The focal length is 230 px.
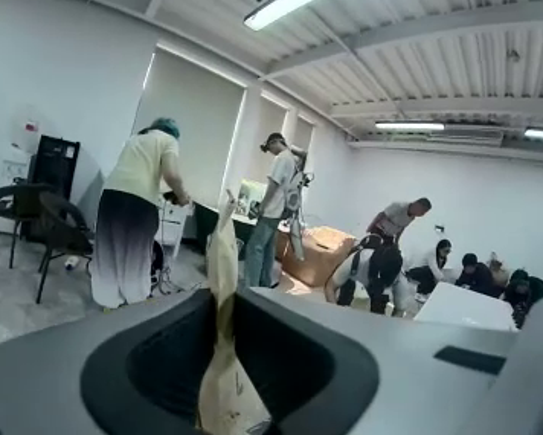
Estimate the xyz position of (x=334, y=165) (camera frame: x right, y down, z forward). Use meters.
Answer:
(1.437, -1.123, 5.125)

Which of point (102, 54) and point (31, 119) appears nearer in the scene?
point (31, 119)

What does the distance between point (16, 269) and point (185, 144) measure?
2.355 metres

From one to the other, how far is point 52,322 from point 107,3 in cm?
296.8

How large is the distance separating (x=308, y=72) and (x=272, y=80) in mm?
567

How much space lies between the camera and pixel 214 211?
2570 mm

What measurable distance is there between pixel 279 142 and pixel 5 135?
9.116 ft

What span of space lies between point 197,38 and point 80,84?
1.513 meters

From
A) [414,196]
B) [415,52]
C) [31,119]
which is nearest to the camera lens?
[31,119]

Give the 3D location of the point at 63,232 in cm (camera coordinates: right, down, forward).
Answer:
(-117.9, 13.8, 100.0)

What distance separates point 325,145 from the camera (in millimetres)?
4775

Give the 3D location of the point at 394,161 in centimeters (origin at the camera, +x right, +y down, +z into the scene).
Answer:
(269.4, -113.0, 480.9)

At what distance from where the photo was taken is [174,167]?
3.873 ft

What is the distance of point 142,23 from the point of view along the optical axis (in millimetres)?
1816

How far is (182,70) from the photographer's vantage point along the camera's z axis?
2448 millimetres

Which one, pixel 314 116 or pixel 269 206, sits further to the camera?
pixel 314 116

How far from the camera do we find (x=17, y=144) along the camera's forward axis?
1.211 meters

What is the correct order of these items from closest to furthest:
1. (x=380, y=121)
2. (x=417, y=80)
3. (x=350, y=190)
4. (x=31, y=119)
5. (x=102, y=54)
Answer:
(x=31, y=119)
(x=102, y=54)
(x=417, y=80)
(x=380, y=121)
(x=350, y=190)

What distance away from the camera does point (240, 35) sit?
91.58 inches

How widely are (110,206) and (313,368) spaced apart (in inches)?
51.04

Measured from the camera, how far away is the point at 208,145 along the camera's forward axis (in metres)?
3.034

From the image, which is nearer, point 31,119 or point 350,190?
point 31,119

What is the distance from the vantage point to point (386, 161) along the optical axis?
4.917 meters
